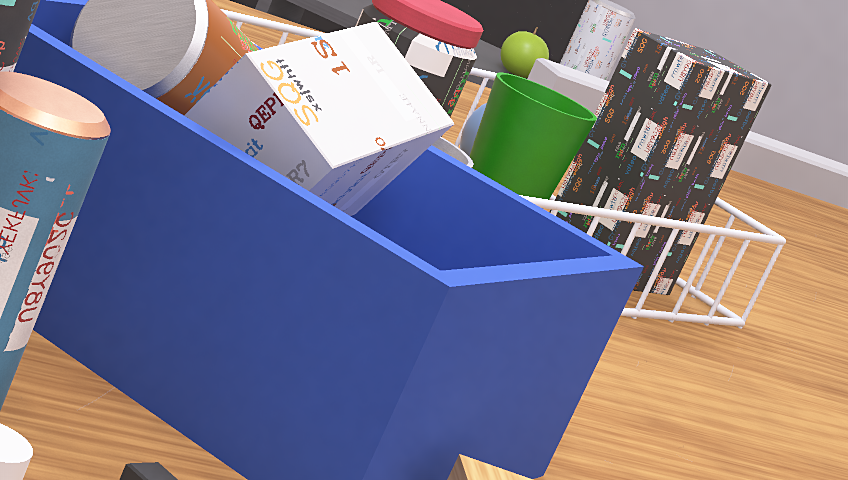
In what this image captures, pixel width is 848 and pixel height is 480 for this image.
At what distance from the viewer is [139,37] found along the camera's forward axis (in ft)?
3.05

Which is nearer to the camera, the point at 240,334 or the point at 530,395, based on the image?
the point at 240,334

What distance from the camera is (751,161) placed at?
7.419ft

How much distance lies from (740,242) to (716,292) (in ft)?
0.77

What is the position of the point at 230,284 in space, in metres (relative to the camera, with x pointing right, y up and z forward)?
(-0.083, -0.019, 0.836)

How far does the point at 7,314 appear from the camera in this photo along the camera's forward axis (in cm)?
74.6

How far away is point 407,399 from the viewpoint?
80.4 centimetres

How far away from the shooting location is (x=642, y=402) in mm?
1177

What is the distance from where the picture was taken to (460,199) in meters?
0.99

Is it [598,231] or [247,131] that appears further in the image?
[598,231]

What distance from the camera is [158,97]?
3.016 ft

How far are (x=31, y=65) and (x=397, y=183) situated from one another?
8.34 inches

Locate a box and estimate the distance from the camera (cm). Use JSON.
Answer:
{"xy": [327, 113], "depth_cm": 87.4}

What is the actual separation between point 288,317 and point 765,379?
60.5 centimetres

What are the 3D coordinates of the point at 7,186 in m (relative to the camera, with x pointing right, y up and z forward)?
(-0.154, 0.020, 0.726)

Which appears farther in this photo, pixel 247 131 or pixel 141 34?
pixel 141 34

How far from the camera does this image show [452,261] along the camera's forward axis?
996 millimetres

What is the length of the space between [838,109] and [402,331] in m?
3.48
